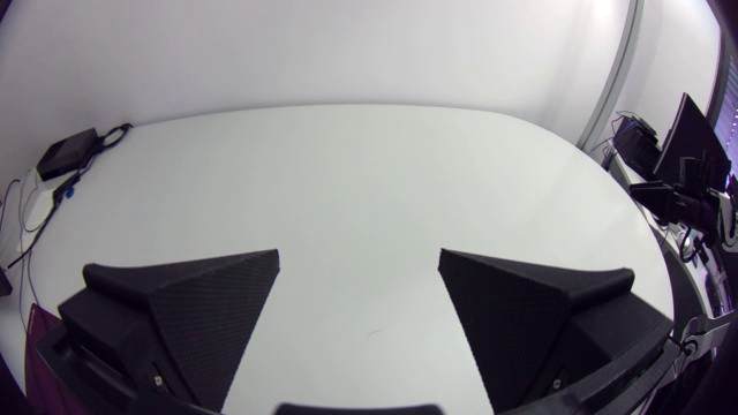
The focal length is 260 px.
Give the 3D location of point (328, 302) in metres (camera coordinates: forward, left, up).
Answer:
(0.290, 0.034, -0.137)

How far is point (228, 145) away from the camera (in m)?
0.493

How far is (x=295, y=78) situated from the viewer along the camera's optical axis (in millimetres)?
595

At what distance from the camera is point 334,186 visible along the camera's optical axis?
440mm

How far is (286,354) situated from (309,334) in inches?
1.42

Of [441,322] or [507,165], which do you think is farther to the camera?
[507,165]

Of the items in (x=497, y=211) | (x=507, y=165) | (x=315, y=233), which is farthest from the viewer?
(x=507, y=165)

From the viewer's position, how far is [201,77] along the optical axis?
516mm

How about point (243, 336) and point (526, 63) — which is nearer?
point (243, 336)

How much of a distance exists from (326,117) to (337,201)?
276 millimetres

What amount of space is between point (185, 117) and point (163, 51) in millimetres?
196

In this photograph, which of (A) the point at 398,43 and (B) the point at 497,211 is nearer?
(B) the point at 497,211

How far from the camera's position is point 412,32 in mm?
571

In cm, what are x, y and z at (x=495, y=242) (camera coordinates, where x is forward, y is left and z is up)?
(38.0, -22.7, -9.0)

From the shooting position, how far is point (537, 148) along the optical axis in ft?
2.142

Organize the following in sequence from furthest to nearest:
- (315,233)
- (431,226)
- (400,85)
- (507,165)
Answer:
(400,85), (507,165), (431,226), (315,233)

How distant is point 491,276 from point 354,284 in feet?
0.861

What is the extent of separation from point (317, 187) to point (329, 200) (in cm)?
3.5

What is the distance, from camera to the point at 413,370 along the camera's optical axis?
0.235 meters

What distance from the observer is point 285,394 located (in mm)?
202

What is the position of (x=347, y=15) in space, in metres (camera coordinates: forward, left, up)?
(0.510, 0.020, 0.395)

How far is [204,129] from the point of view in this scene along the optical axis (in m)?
0.532

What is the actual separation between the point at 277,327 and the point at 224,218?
0.622 feet
